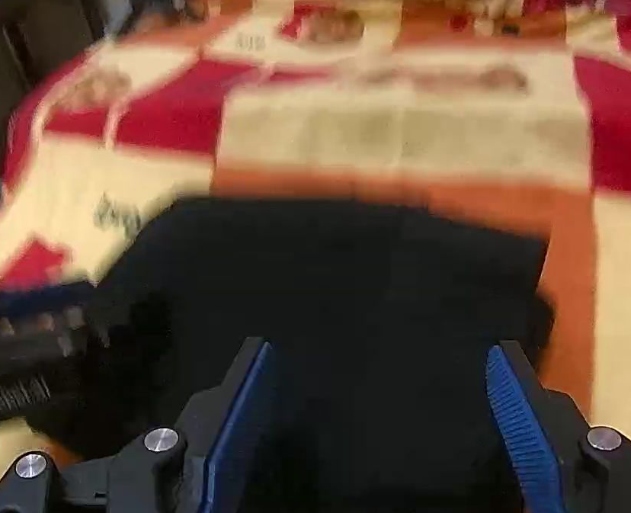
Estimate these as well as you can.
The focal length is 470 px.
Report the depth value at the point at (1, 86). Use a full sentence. Judging by eye, the point at (1, 86) is 189.6 centimeters from the camera.
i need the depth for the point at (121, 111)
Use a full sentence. The point at (121, 111) lies at roughly 37.1 centimeters from the camera.
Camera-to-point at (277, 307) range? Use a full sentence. From where the picture was taken, the point at (277, 307) is about 17.6 centimeters away.
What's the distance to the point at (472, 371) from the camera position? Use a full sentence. The image puts the point at (472, 371) at a depth of 13.9 centimeters.
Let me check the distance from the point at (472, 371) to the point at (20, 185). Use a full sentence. A string stretched from the point at (472, 371) to the point at (20, 185) would measure 45.9 centimeters.
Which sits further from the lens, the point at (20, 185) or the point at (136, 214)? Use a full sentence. Of the pair the point at (136, 214) and the point at (20, 185), the one farther out is the point at (20, 185).
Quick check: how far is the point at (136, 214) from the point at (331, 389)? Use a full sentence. The actual distance between the point at (136, 214) and the point at (331, 389) is close to 23.6 centimeters.
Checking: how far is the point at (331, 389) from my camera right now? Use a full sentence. The estimated depth of the point at (331, 389) from the camera is 14.9 centimeters.
